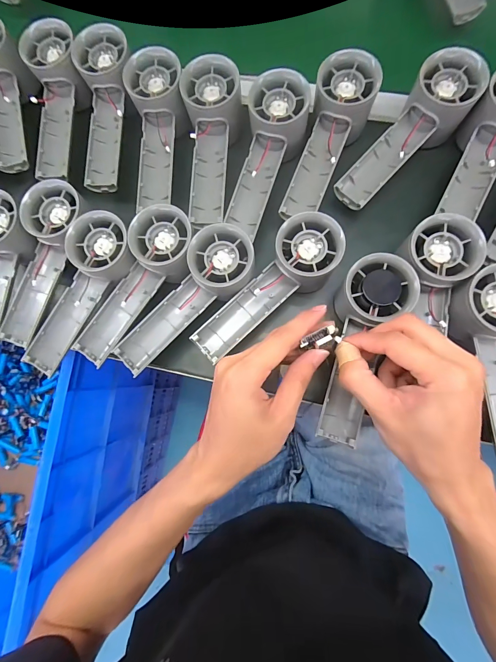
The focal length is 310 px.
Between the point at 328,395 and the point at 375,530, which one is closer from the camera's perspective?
the point at 328,395

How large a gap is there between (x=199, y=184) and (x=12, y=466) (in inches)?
30.87

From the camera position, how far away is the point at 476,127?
0.936ft

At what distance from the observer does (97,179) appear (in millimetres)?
319

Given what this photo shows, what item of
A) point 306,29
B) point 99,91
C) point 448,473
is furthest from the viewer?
point 306,29

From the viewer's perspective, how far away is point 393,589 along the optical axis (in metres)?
0.334

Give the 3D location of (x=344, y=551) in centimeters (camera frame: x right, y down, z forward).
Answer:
(10.8, 24.5, 34.2)

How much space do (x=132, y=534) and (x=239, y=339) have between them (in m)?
0.188

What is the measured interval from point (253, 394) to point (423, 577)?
1.175 feet

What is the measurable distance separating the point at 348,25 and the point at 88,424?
27.99 inches

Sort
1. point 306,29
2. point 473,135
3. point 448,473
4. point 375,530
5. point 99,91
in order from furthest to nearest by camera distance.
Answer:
point 306,29 > point 375,530 > point 99,91 > point 473,135 > point 448,473

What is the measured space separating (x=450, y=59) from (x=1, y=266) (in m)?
0.461

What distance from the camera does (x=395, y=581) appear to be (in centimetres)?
34.7

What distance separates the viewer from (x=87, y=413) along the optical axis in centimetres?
50.3

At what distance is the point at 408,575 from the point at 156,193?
0.517m

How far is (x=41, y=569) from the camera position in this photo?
41.6 centimetres

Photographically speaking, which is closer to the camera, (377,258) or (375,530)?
(377,258)

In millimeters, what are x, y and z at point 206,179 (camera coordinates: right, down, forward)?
(-43, -155, 313)

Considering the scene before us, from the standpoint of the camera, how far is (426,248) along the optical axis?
0.260 meters

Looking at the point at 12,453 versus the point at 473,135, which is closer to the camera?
the point at 473,135

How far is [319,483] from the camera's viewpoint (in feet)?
1.308

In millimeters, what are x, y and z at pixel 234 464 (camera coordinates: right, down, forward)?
(-10, 97, 222)

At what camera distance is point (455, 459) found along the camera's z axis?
0.646 ft
